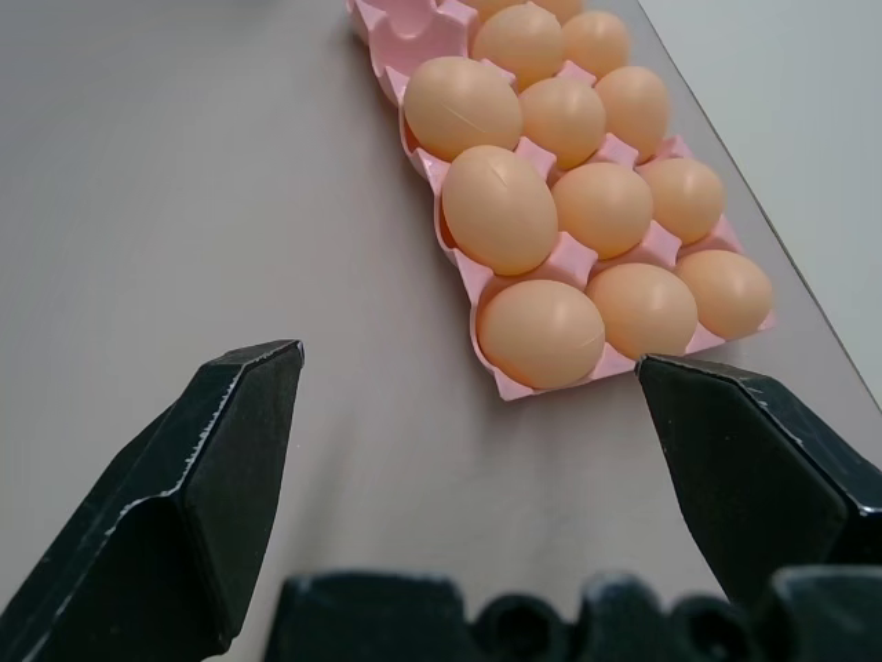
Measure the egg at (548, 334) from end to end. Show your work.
Actual size: about 4.4 cm
Opposite edges: (477, 334), (604, 334)
Size in pixels = 604 - 477 = 127 px
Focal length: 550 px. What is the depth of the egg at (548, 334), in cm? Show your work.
Distance from the camera = focal length * actual size / size in pixels = 550 * 4.4 / 127 = 19.1 cm
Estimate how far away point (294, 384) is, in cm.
9.9
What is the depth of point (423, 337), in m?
0.214
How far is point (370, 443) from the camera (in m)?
0.186
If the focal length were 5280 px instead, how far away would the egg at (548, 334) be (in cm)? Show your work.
Distance from the camera = focal length * actual size / size in pixels = 5280 * 4.4 / 127 = 182.9 cm
